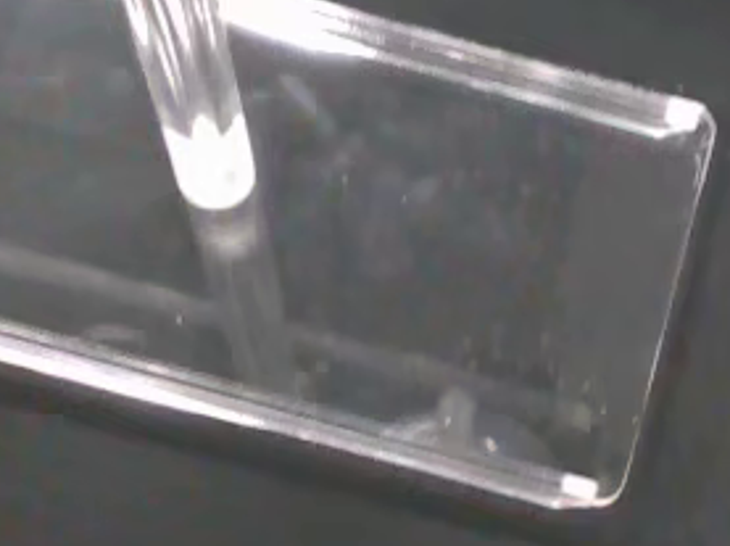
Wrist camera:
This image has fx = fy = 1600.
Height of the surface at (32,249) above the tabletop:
0.0 centimeters.
